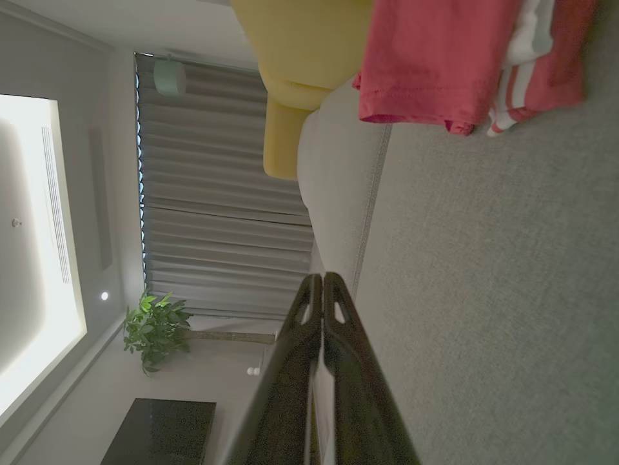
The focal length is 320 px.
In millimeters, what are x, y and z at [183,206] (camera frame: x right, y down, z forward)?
(-1421, -290, 3671)

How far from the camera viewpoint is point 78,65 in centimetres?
281.2

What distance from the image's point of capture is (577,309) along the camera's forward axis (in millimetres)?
114

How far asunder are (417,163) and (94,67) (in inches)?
145.83

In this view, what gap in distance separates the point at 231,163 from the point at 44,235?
182.1 cm

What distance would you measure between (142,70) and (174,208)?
139.6cm

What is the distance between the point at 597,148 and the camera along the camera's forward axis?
11.7cm

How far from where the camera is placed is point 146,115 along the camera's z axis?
3.39 m

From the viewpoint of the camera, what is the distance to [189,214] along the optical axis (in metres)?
3.70

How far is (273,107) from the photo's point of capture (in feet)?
8.58

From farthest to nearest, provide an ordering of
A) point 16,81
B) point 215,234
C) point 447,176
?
point 215,234
point 16,81
point 447,176

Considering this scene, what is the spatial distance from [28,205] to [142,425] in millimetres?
1995

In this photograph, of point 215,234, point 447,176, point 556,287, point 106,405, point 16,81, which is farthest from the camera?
point 215,234

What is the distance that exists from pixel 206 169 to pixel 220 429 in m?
2.57

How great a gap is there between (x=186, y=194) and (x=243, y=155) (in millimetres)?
783

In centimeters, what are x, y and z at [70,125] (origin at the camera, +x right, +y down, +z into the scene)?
(-204.4, -91.2, 280.9)

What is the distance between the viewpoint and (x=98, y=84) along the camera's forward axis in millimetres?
3121

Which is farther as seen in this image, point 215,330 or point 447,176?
point 215,330

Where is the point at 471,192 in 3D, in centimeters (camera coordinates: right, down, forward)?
(9.6, -2.4, 18.7)

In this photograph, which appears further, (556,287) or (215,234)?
(215,234)

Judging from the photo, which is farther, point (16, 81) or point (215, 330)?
point (215, 330)

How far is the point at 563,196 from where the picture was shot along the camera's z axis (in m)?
0.13

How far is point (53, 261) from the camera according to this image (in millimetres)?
2907
